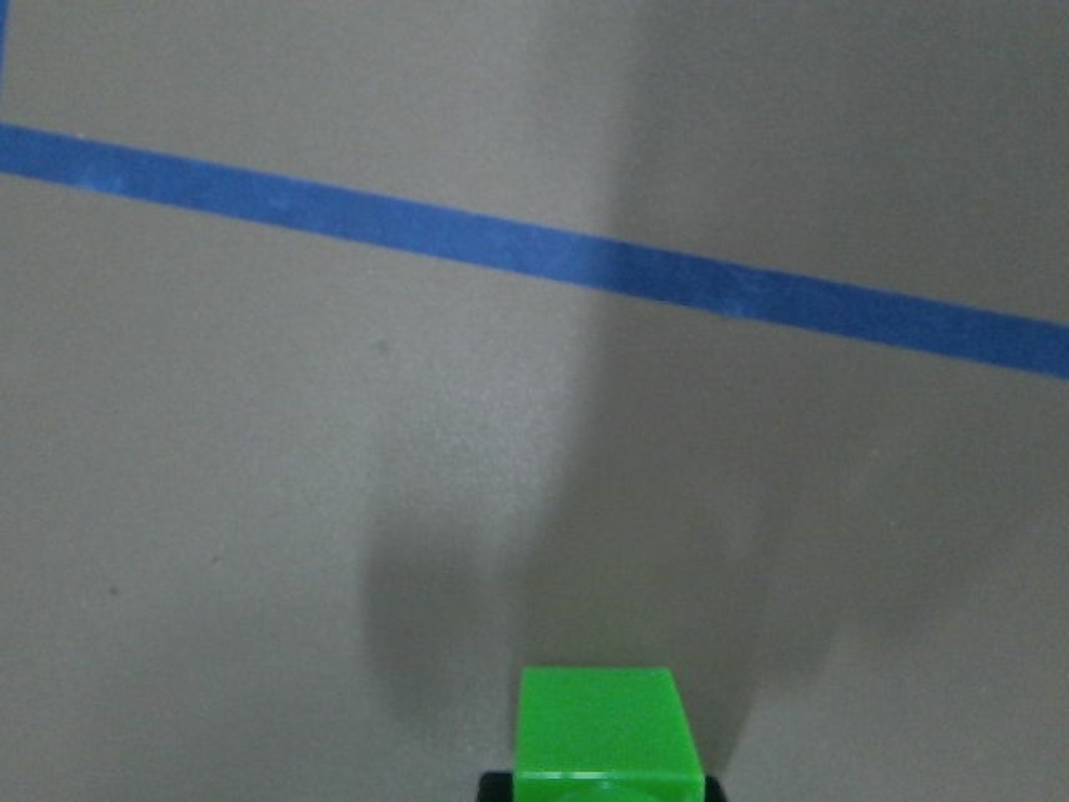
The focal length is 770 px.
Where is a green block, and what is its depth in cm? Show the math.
Pixel: (603, 736)
Edge pixels: (518, 734), (690, 734)
Size in pixels = 690 − 518 = 172 px
Real size ≈ 3.0 cm
Depth = focal length × real size / size in pixels = 770 × 3.0 / 172 = 13.4 cm
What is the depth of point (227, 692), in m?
0.171
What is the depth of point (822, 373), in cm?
15.3
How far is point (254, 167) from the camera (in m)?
0.156
